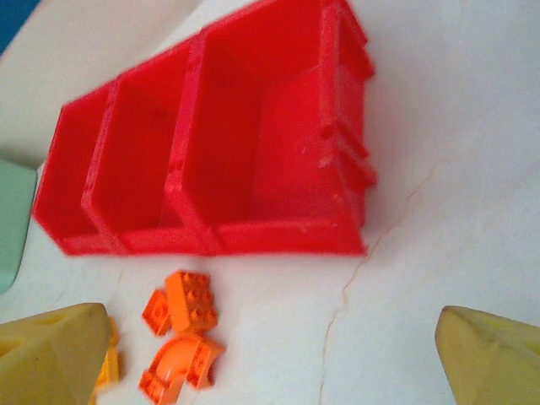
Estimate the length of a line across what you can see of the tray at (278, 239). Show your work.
Actual size ≈ 18.1 cm
Edge pixels: (203, 28), (204, 256)
Size in pixels = √((204 - 203)² + (256 - 28)²) = 228 px
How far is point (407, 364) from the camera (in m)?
0.189
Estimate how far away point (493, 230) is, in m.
0.184
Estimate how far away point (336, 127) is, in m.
0.172
